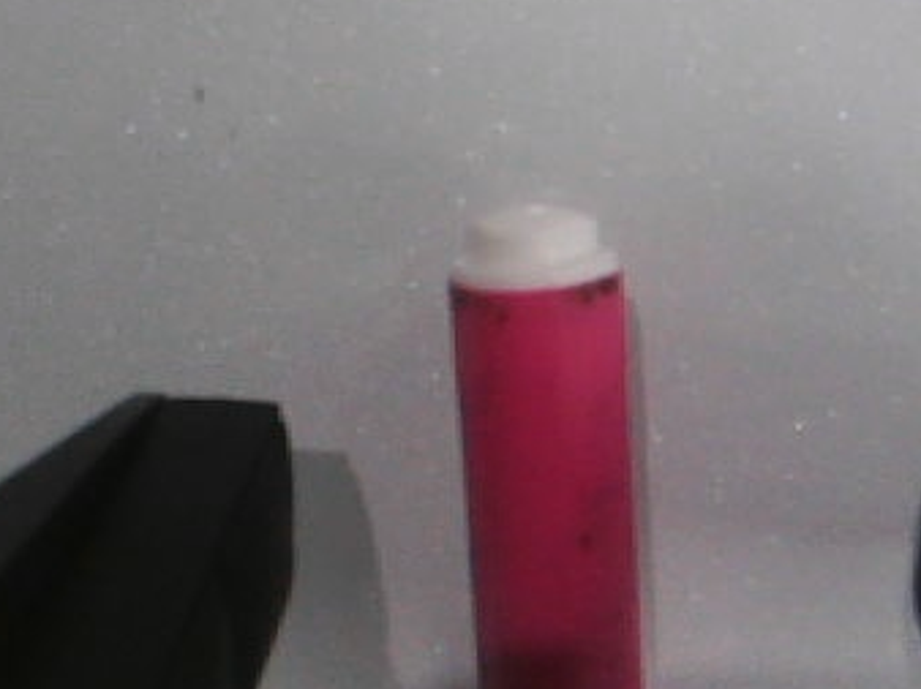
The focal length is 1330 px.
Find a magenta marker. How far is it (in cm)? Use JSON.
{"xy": [538, 290], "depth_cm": 11.5}
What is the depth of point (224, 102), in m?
0.130
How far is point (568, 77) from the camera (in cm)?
12.8
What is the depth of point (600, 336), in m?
0.117
